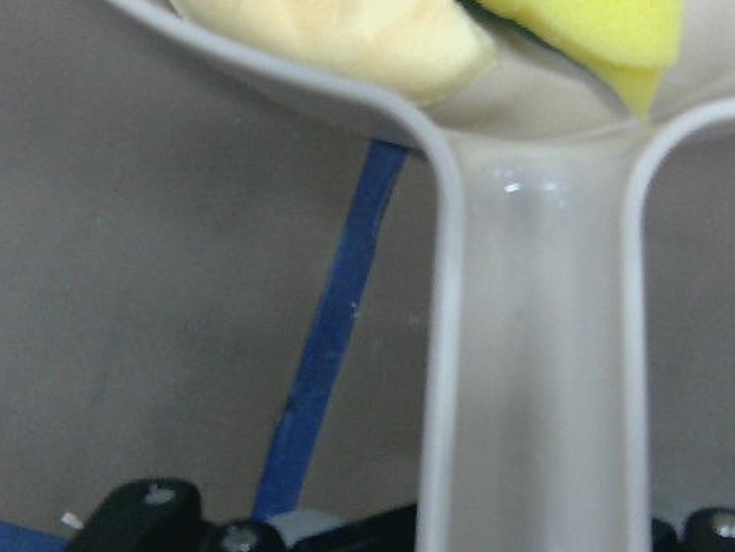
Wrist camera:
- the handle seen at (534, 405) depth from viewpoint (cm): 12.4
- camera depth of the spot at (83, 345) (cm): 19.7
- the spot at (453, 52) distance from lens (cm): 18.0
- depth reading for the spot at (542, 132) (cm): 18.9
